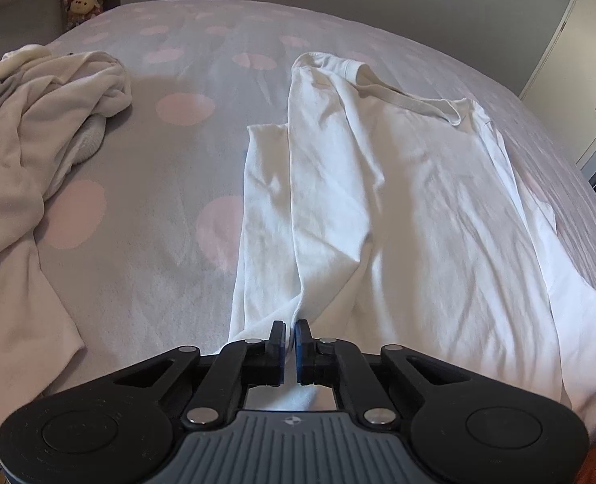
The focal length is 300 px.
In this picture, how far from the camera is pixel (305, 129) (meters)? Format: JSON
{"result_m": 0.296}

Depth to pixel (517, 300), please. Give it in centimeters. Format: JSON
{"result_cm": 24.5}

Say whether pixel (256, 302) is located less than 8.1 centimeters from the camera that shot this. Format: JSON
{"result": false}

